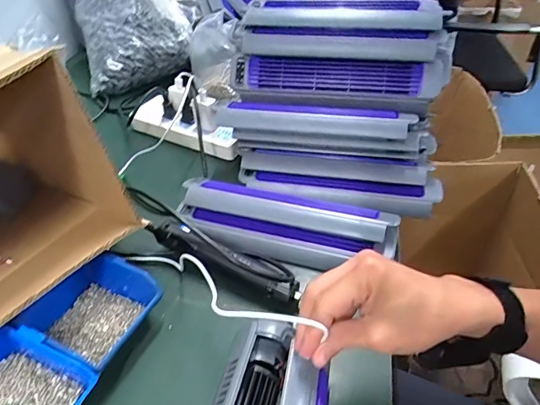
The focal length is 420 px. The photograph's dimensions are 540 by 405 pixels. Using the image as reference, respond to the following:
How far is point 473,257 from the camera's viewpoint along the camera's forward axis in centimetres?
131.7

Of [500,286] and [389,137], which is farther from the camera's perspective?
[389,137]

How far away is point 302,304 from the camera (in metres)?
0.349

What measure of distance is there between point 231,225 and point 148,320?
162 mm

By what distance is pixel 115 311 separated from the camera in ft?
1.608

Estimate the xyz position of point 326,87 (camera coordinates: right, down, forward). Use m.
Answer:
(0.082, -0.169, 0.615)

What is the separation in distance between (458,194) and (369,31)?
71.8cm

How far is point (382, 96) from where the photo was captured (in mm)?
605

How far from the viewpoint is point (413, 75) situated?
0.590 m

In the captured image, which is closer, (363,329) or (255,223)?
(363,329)

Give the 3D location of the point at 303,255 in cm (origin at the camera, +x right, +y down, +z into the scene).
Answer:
(4.4, 6.9, 54.6)

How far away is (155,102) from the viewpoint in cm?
77.4

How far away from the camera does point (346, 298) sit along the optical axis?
0.324 meters

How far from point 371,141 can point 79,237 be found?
413mm

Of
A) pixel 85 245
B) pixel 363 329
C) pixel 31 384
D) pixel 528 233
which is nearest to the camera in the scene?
pixel 363 329

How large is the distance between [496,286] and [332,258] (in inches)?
8.56

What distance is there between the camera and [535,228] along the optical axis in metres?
1.226

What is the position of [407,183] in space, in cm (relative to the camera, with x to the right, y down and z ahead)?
(20.1, -2.8, 61.3)

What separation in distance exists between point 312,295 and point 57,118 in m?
0.342

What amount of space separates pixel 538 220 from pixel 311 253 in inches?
38.34

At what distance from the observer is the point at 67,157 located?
20.73 inches

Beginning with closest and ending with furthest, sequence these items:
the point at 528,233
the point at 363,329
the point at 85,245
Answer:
the point at 363,329, the point at 85,245, the point at 528,233

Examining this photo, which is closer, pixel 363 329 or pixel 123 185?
pixel 363 329
